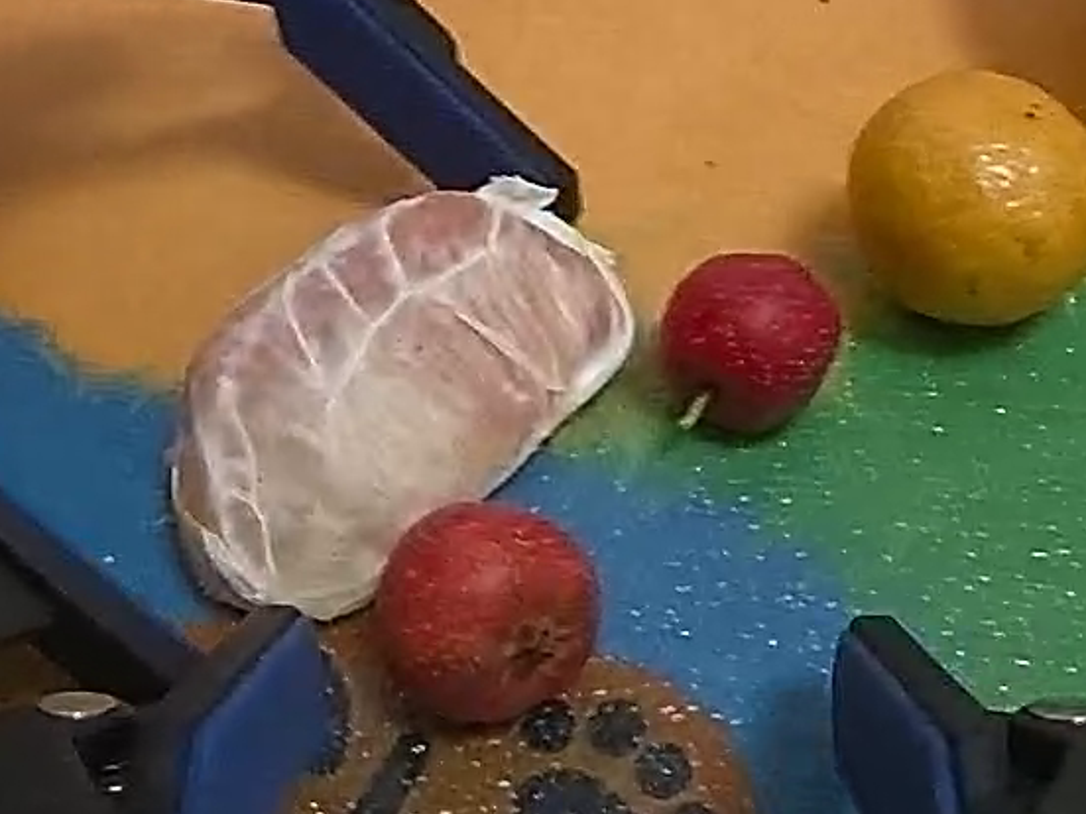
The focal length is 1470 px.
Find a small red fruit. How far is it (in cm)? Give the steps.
Pixel: (482, 590)
Edges: (378, 595), (595, 636)
Apparent span = √((595 - 378)² + (636 - 595)²) = 221 px
Actual span ≈ 2.5 cm
Depth = focal length · actual span / apparent span = 1470 · 2.5 / 221 = 16.6 cm
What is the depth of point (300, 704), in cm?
12.6
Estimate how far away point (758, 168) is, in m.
0.25
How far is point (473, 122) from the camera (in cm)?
21.7
